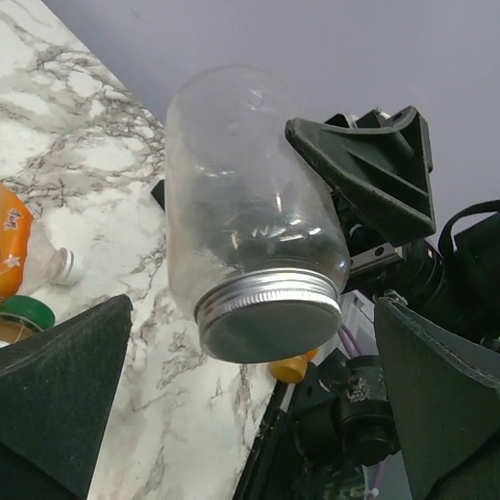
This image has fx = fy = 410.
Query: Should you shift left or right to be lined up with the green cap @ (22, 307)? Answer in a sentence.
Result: In this image, the green cap @ (22, 307) sits on the gripper's left.
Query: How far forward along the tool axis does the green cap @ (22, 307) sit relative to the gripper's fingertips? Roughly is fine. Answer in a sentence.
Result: Along where the gripper points, the separation between its tips and the green cap @ (22, 307) is 7 cm.
